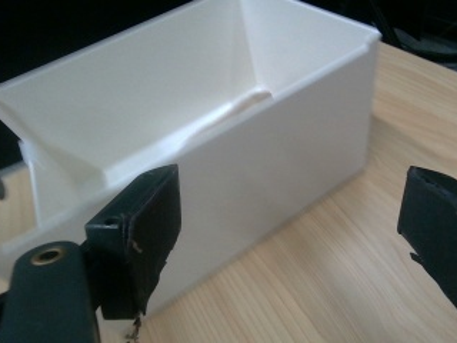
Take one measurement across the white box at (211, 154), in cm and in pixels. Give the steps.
Actual span ≈ 34.3 cm
Edge pixels: (22, 139), (361, 166)
Apparent span = sqrt((361 - 22)^2 + (166 - 139)^2) = 340 px
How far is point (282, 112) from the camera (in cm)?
20.6
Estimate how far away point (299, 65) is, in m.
0.326
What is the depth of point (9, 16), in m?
0.536
